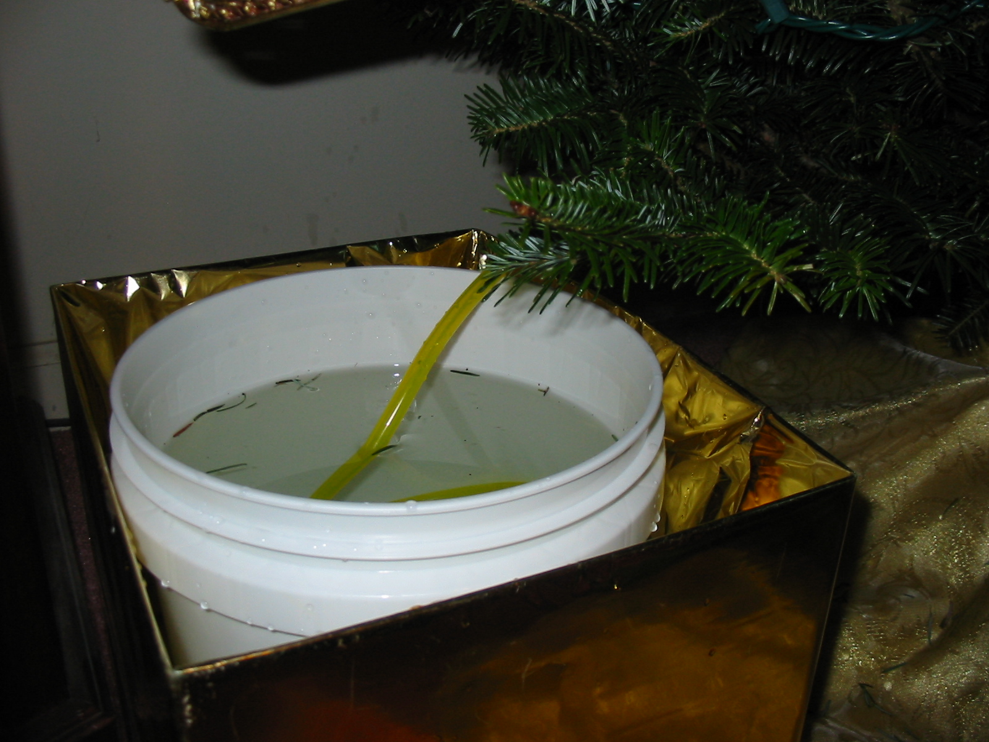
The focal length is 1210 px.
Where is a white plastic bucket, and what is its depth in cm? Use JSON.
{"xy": [367, 543], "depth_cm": 59.5}
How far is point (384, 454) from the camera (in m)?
0.789
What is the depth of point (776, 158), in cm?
80.7
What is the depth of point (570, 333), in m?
0.791
